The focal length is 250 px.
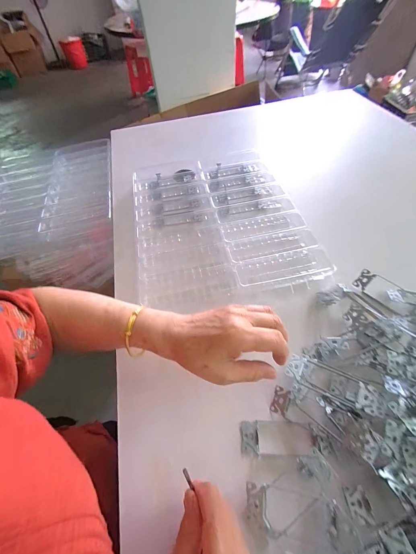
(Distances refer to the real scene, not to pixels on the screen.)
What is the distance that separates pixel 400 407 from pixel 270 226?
1.184 feet

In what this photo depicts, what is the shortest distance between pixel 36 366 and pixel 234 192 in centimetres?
49.5

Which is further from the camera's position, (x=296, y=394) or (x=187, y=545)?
(x=296, y=394)

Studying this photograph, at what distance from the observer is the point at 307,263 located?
45.4cm

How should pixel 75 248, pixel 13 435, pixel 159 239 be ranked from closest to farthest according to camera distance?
pixel 13 435, pixel 159 239, pixel 75 248

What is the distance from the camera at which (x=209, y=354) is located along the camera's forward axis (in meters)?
0.26

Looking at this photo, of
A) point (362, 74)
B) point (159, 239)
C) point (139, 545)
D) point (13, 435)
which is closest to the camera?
point (13, 435)

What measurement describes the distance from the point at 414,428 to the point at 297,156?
0.92 metres

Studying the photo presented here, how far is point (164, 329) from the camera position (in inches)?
11.25

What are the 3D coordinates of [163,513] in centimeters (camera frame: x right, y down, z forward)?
(-5.1, 27.0, 28.0)

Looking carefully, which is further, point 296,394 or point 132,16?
point 132,16

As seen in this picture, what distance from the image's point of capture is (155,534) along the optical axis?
10.63 inches

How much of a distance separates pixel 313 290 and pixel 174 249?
0.27 m

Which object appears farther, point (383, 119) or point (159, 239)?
point (383, 119)

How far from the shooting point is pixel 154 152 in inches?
34.59

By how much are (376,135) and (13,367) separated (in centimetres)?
102.9

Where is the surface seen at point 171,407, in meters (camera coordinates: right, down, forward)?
(-0.051, 0.186, 0.351)

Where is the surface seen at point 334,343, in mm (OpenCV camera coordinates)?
(179, 94, 347)

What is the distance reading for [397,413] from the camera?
0.898ft

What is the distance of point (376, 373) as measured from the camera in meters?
0.33

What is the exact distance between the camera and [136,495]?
288 mm

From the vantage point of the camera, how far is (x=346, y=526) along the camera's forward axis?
9.01 inches

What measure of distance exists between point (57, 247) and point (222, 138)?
671 mm
